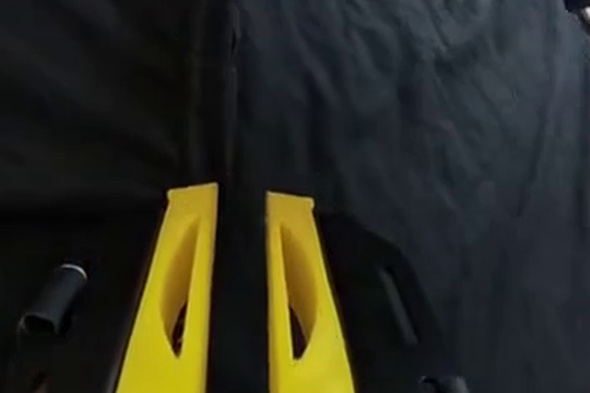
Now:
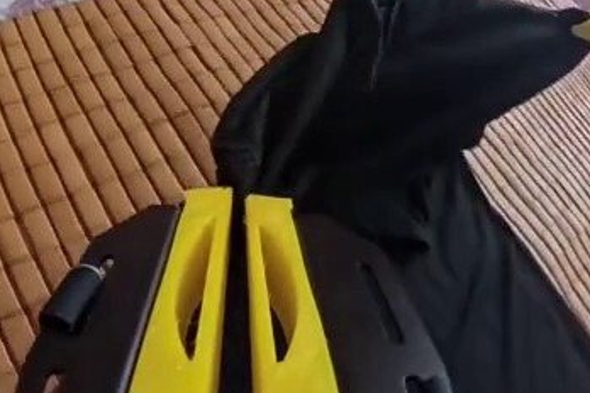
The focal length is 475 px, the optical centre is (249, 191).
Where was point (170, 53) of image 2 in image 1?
out of view
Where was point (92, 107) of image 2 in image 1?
out of view
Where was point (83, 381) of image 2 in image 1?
on the gripper
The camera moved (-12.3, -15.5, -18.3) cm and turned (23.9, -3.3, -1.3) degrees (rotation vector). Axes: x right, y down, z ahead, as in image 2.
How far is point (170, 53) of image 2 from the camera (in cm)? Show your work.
Same point in image 1: out of view, so can't triangulate
Estimated depth ≈ 51.1 cm
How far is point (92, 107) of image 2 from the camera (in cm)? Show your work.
Same point in image 1: out of view, so can't triangulate
Estimated depth ≈ 45.0 cm
